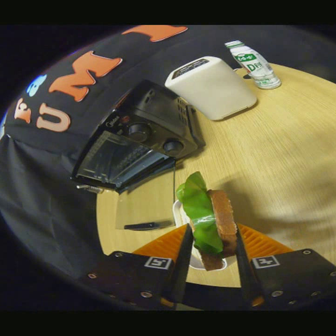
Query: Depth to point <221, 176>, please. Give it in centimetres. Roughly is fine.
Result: about 24 cm
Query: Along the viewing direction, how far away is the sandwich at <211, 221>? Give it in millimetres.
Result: about 116 mm
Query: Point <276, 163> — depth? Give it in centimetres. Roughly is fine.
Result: about 18 cm
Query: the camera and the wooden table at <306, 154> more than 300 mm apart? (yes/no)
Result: no
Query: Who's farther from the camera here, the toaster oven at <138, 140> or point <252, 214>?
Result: the toaster oven at <138, 140>
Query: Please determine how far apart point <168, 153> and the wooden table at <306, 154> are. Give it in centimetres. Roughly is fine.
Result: about 23 cm
